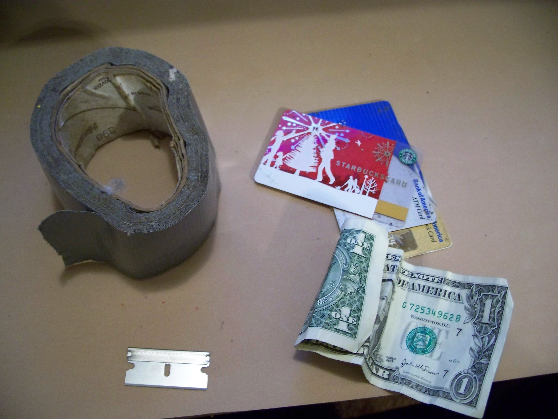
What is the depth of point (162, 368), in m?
0.284
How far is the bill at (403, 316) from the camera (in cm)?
28.7
